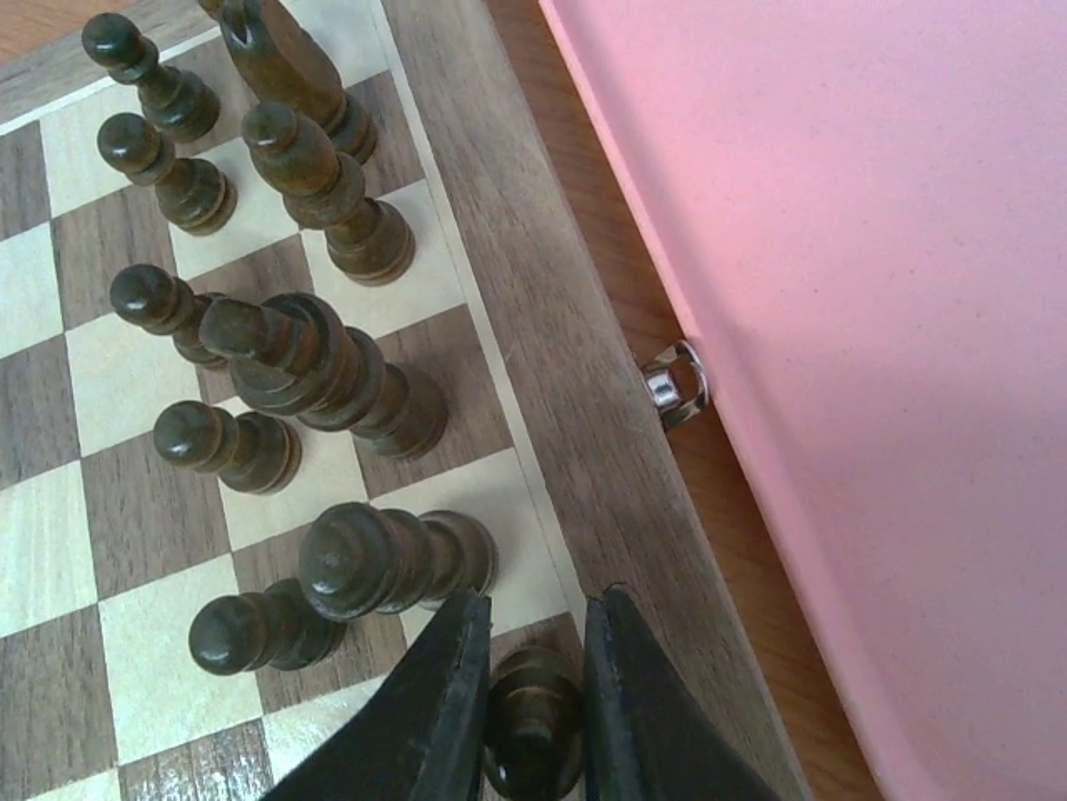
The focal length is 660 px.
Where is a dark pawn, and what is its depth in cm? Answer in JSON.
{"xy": [369, 559], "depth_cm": 7.4}
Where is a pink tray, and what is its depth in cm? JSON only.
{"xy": [842, 171], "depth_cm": 14.4}
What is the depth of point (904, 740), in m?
0.12
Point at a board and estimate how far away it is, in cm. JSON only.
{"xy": [120, 543], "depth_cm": 13.1}
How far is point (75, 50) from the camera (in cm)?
16.7
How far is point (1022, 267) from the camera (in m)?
0.13
